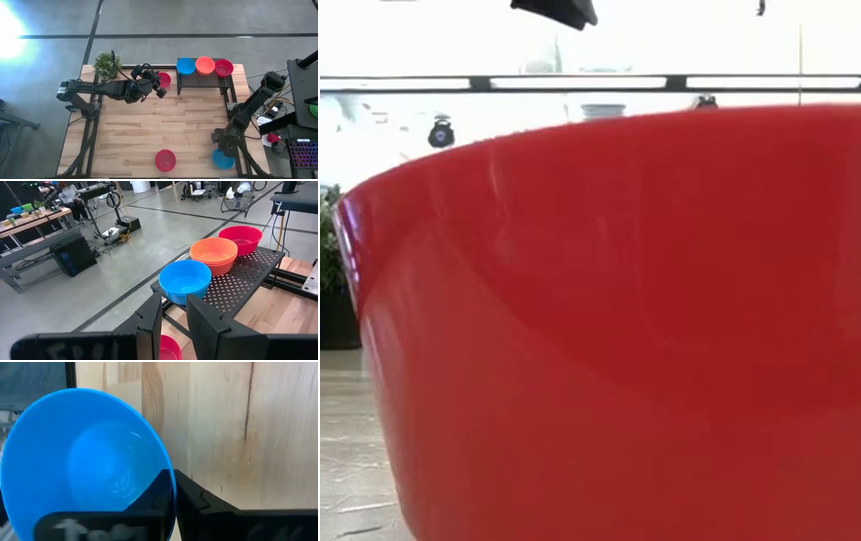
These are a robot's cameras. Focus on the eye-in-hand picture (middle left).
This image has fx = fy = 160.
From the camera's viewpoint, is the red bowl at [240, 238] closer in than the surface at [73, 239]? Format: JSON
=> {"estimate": true}
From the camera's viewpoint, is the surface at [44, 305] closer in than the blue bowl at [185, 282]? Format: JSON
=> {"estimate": false}
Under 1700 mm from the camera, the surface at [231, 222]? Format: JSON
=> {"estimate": false}
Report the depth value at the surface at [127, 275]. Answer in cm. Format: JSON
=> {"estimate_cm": 222.8}
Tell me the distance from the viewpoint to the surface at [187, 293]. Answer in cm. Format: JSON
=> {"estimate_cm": 32.3}
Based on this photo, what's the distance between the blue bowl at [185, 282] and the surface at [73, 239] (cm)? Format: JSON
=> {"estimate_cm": 239.3}
